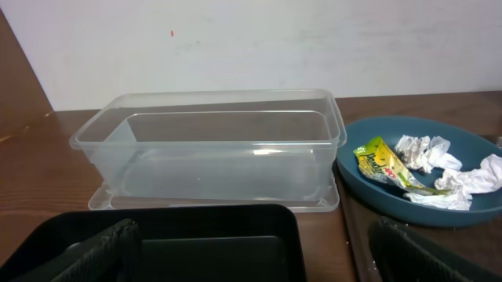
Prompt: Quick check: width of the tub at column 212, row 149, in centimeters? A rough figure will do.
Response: Maybe 16 cm.

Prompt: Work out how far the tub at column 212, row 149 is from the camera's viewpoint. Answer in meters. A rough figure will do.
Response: It's 0.27 m away.

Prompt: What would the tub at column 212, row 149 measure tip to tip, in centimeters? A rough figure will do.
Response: I'd guess 30 cm.

